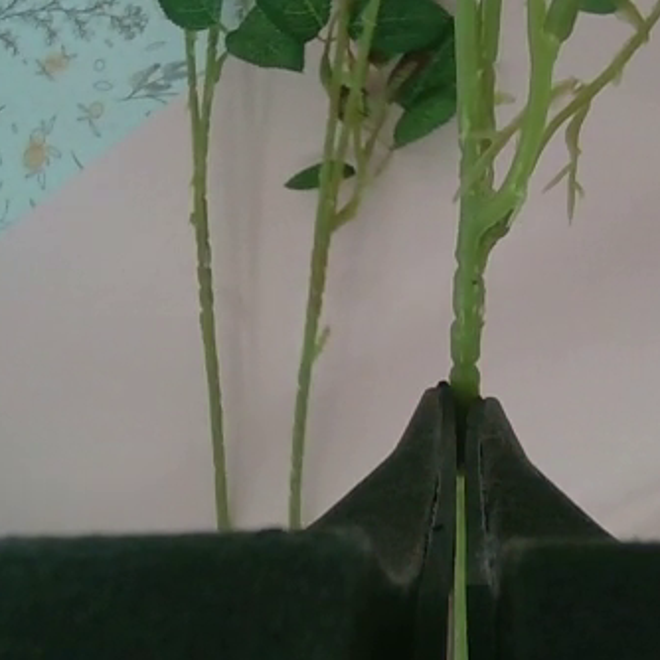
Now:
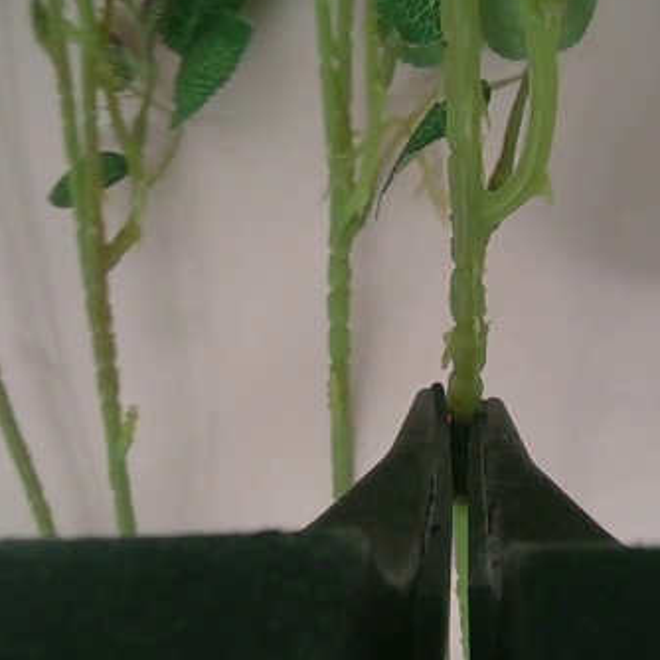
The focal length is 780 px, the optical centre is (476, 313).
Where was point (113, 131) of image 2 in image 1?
[353, 146]
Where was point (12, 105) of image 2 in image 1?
[262, 125]
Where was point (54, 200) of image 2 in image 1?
[291, 185]
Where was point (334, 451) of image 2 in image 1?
hidden
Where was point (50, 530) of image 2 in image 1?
[224, 425]
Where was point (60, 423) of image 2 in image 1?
[241, 352]
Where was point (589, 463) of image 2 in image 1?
[644, 402]
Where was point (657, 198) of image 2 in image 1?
out of view
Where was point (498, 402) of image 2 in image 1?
on the gripper
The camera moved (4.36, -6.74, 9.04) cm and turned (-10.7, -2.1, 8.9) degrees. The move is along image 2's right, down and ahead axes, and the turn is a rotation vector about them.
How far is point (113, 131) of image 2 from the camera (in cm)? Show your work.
Same point in image 1: (353, 146)
Lens distortion: small
Corrected for the turn = (353, 146) rotated by (10.7, 2.1, -8.9) degrees = (339, 8)
Shift in x = 339 − 113 = 226 px
Pixels from centre = 339 − 476 = -137 px
Depth = (focal length × move right − pixels from centre × move ahead) ÷ shift = (780 × 4.36 − (-137) × 9.04) ÷ 226 = (3400.8 − (-1238.48)) ÷ 226 = 4639.28 ÷ 226 = 20.5 cm
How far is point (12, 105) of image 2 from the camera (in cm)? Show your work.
Same point in image 1: (262, 125)
Lens distortion: small
Corrected for the turn = (262, 125) rotated by (10.7, 2.1, -8.9) degrees = (241, 1)
Shift in x = 241 − 12 = 229 px
Pixels from centre = 241 − 476 = -235 px
Depth = (focal length × move right − pixels from centre × move ahead) ÷ shift = (780 × 4.36 − (-235) × 9.04) ÷ 229 = (3400.8 − (-2124.4)) ÷ 229 = 5525.2 ÷ 229 = 24.1 cm
